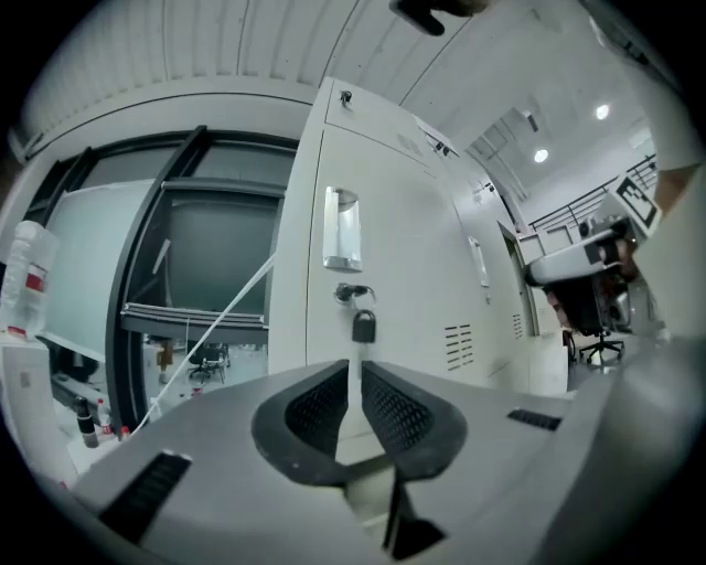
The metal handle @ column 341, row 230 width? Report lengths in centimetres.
Best guess: 4.2 centimetres.
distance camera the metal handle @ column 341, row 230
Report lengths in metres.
0.177 metres or so.
